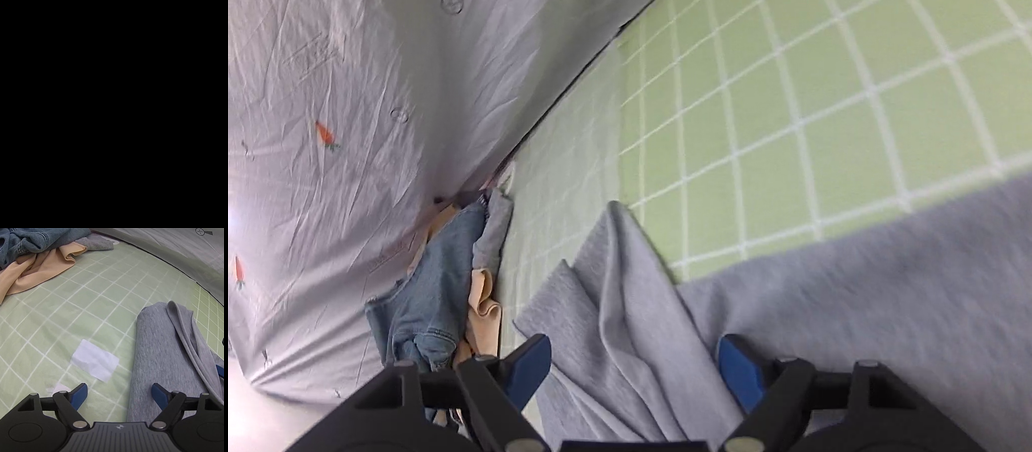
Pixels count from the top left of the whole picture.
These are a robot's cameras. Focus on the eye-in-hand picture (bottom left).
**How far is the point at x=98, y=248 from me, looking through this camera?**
307 millimeters

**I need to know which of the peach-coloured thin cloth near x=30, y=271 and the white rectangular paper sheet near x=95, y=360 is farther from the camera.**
the peach-coloured thin cloth

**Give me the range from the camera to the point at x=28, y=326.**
183 millimeters

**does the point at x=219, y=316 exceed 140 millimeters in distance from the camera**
yes

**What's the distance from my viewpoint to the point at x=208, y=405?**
71 millimeters

